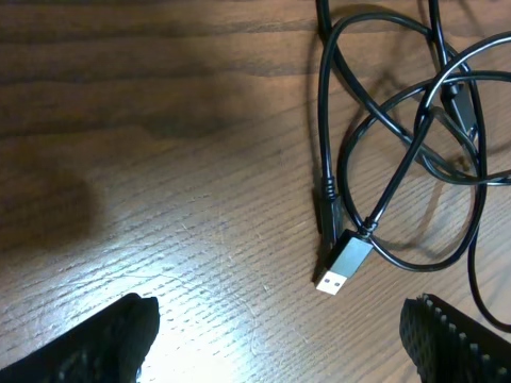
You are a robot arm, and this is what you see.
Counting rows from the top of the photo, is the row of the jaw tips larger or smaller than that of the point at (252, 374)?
smaller

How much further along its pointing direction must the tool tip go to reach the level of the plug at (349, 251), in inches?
2.6 inches

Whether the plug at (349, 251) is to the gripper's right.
yes

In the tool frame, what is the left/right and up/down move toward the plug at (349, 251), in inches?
right 1.3 inches and down 1.0 inches

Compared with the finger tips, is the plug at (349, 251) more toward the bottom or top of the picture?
top

